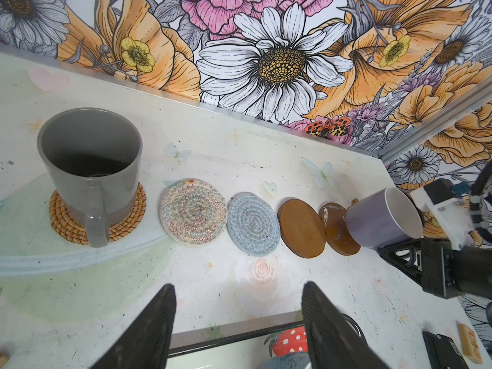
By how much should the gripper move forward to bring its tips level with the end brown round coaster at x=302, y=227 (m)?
0.257 meters

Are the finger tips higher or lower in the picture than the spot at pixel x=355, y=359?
Higher

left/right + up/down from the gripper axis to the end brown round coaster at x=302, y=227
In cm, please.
Right: 12.3 centimeters and down: 17.3 centimeters

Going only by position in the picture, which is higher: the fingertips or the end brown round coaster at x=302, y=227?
The end brown round coaster at x=302, y=227

